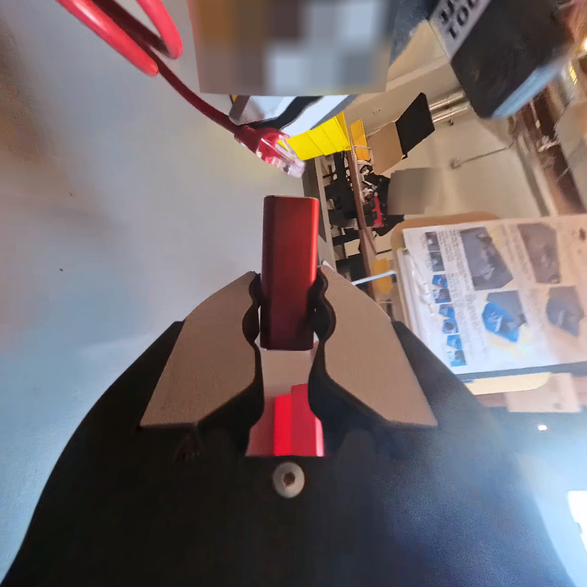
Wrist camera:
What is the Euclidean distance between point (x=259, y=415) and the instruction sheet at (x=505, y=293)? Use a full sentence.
Measured in 3D, the distance from point (x=259, y=415) to the instruction sheet at (x=505, y=293) is 23.4 inches.
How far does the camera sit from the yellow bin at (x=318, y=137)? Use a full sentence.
From the lens, the yellow bin at (x=318, y=137) is about 17.5 inches away.
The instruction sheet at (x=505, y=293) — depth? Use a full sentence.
The estimated depth of the instruction sheet at (x=505, y=293) from the camera is 20.1 inches.
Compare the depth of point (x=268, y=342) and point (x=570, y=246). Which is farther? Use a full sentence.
In terms of distance to the camera, between point (x=268, y=342) and point (x=570, y=246) the larger belongs to point (x=570, y=246).
